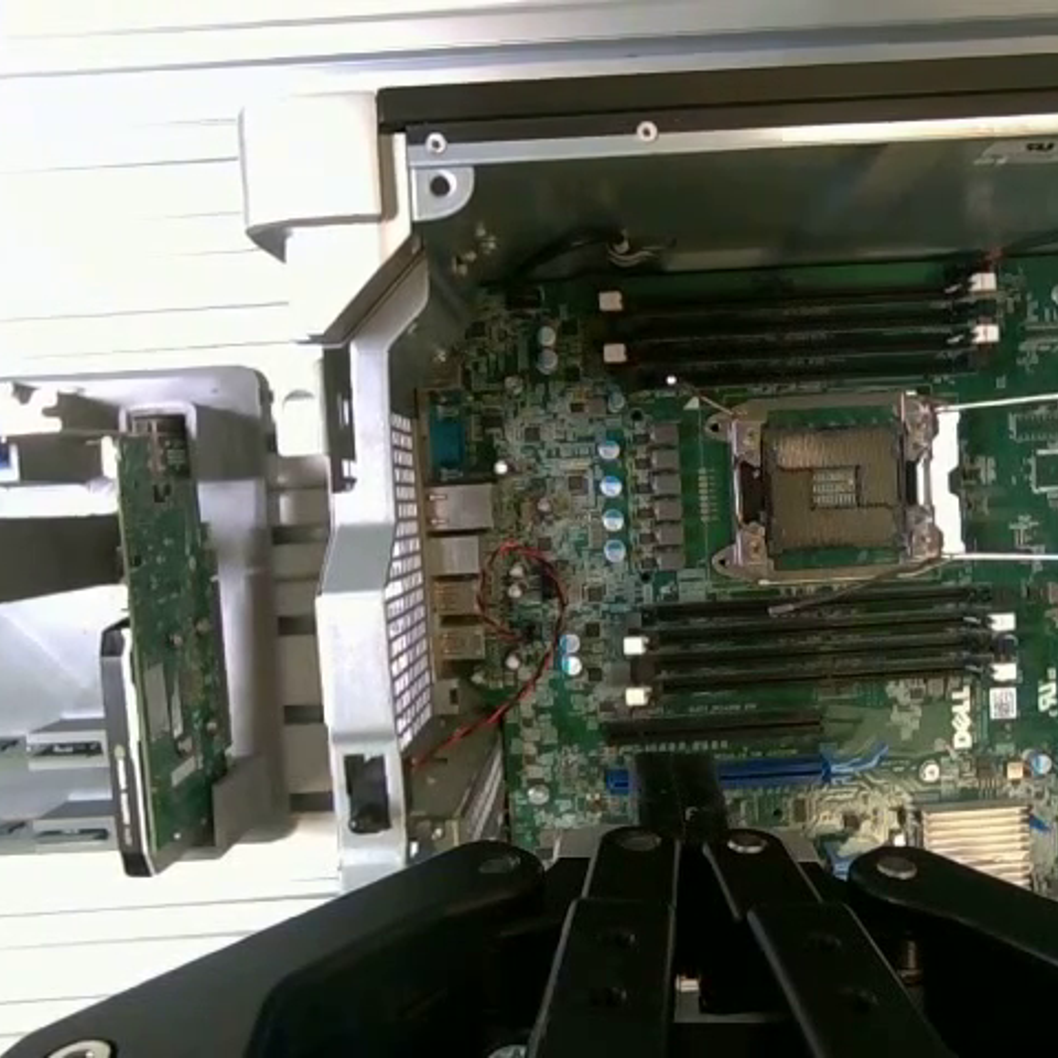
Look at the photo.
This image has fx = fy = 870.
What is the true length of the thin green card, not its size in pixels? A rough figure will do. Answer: Somewhere around 160mm.
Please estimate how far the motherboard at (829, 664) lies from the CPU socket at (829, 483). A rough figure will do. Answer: That's roughly 75mm.
